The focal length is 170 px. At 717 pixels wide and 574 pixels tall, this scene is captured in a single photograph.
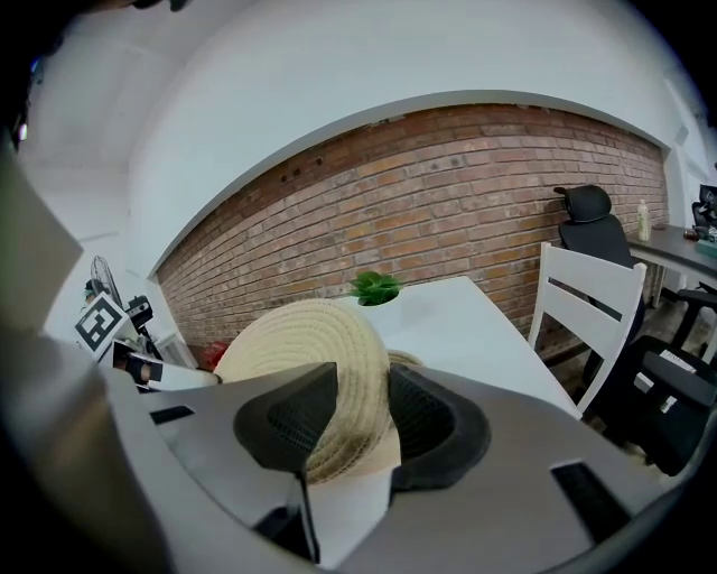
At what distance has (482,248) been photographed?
1.988ft

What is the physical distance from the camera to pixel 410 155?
0.56m

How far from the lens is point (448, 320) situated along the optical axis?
396mm

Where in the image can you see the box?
[412, 362]

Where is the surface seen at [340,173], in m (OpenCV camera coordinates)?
(-0.087, -0.468, 0.644)

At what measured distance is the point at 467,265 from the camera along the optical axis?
2.102ft

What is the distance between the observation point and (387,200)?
2.099 ft

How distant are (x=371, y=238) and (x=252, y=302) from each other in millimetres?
857

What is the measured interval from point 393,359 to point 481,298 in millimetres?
368

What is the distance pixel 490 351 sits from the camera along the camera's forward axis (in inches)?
10.18

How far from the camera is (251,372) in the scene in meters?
0.14

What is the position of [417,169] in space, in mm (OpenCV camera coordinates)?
(223, -446, 576)

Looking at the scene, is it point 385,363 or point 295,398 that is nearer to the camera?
point 295,398

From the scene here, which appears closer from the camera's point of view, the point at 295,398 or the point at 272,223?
the point at 295,398

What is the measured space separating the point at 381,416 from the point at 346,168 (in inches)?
30.98

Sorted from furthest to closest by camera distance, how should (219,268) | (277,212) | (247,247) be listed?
(219,268), (247,247), (277,212)

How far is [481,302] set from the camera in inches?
16.37

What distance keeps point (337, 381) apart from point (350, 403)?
0.056 ft
